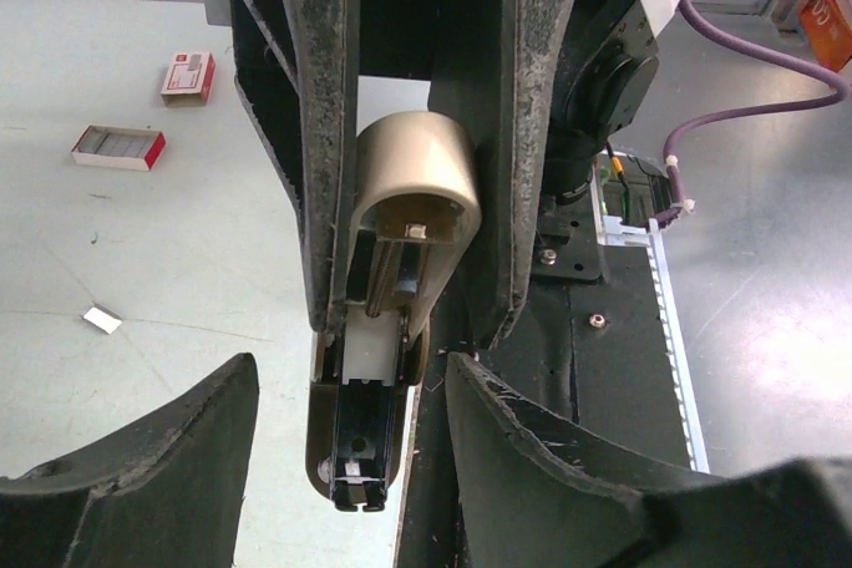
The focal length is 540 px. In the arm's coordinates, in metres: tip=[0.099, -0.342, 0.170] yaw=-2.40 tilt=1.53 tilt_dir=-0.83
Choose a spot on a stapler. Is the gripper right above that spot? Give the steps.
Stapler: at (411, 187)
Going straight down, the gripper lands at: (350, 364)
Error right in the image ≈ 0.012 m
Error up in the image ≈ -0.015 m (measured in the arm's xy plane; from this camera angle, the point appears above the landing spot)
Image right, in the arm's axes = (cos(yaw), sin(yaw)) = (cos(-2.40), sin(-2.40)) = (-0.737, -0.675)
Image up, in the arm's axes = (-sin(yaw), cos(yaw)) = (0.675, -0.737)
Move = error right * image right + error up * image up = 0.012 * (-0.737, -0.675) + (-0.015) * (0.675, -0.737) = (-0.019, 0.003) m
Target = tip + move = (0.099, -0.342) + (-0.019, 0.003) = (0.080, -0.339) m
Distance to move = sqrt((-0.019)^2 + 0.003^2) = 0.019 m
Lined up (within 0.02 m)? 0.019 < 0.02, so yes
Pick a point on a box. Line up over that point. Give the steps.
Box: at (188, 75)
Going straight down, the gripper lands at: (350, 364)
Error right in the image ≈ -0.159 m
Error up in the image ≈ 0.395 m
Image right, in the arm's axes = (cos(yaw), sin(yaw)) = (cos(-2.40), sin(-2.40)) = (-0.737, -0.675)
Image up, in the arm's axes = (-sin(yaw), cos(yaw)) = (0.675, -0.737)
Move = error right * image right + error up * image up = -0.159 * (-0.737, -0.675) + 0.395 * (0.675, -0.737) = (0.384, -0.184) m
Target = tip + move = (0.099, -0.342) + (0.384, -0.184) = (0.483, -0.526) m
Distance to move = sqrt(0.384^2 + (-0.184)^2) = 0.426 m
Already lined up (within 0.02 m)? 0.426 >= 0.02, so no
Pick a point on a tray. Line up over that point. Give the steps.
Tray: at (118, 148)
Going straight down, the gripper lands at: (350, 364)
Error right in the image ≈ -0.204 m
Error up in the image ≈ 0.301 m
Image right, in the arm's axes = (cos(yaw), sin(yaw)) = (cos(-2.40), sin(-2.40)) = (-0.737, -0.675)
Image up, in the arm's axes = (-sin(yaw), cos(yaw)) = (0.675, -0.737)
Move = error right * image right + error up * image up = -0.204 * (-0.737, -0.675) + 0.301 * (0.675, -0.737) = (0.354, -0.084) m
Target = tip + move = (0.099, -0.342) + (0.354, -0.084) = (0.453, -0.426) m
Distance to move = sqrt(0.354^2 + (-0.084)^2) = 0.364 m
Already lined up (within 0.02 m)? 0.364 >= 0.02, so no
